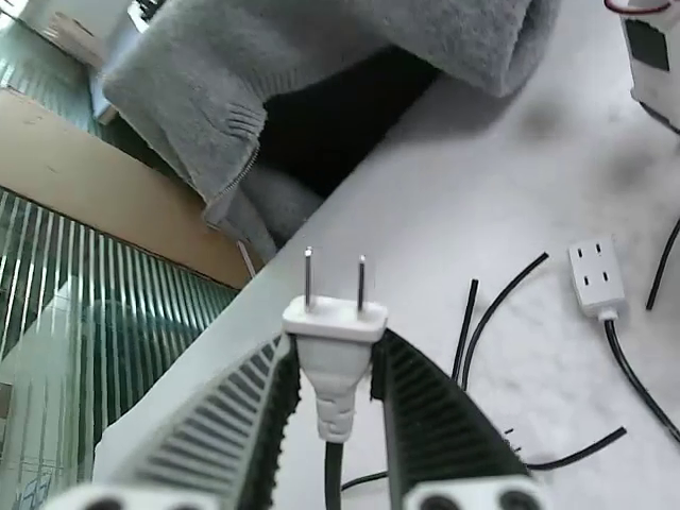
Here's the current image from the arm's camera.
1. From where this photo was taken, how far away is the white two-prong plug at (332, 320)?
The white two-prong plug at (332, 320) has a depth from the camera of 12.4cm.
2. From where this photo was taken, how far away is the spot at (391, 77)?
The spot at (391, 77) has a depth from the camera of 47.8cm.
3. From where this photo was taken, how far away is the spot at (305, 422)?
The spot at (305, 422) has a depth from the camera of 44.3cm.
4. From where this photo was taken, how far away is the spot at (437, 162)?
The spot at (437, 162) has a depth from the camera of 47.5cm.
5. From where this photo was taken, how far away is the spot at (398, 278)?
The spot at (398, 278) has a depth from the camera of 44.7cm.
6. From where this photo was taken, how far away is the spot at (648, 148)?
The spot at (648, 148) has a depth from the camera of 35.5cm.
